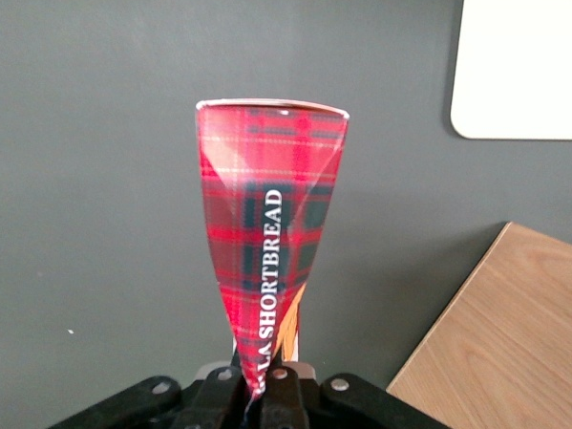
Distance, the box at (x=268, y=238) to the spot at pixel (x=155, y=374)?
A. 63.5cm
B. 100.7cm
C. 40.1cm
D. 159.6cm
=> A
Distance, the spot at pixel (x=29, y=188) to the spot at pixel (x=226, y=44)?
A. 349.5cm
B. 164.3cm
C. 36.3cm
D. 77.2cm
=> C
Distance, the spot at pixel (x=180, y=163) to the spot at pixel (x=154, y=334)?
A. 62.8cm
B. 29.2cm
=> B
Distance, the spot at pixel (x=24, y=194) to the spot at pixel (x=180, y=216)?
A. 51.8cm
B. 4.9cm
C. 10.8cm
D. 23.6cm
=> D
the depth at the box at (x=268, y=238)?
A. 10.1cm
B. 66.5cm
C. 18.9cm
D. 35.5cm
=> A
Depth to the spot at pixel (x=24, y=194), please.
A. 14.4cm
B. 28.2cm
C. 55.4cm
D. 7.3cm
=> C
